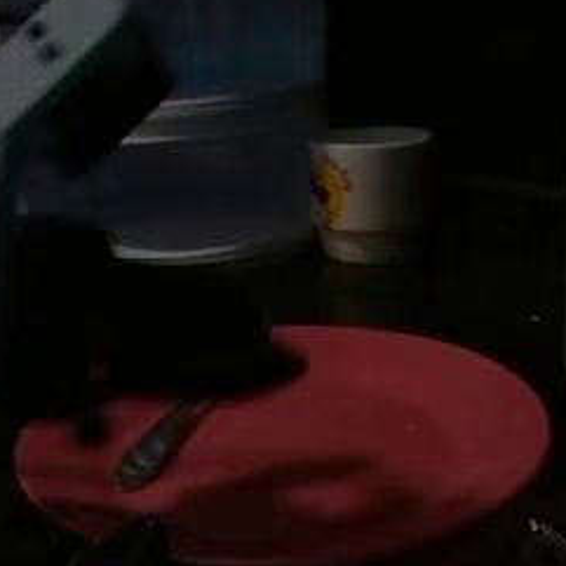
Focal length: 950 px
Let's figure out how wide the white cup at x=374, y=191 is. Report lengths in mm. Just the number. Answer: 72
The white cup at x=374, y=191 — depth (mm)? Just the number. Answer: 624
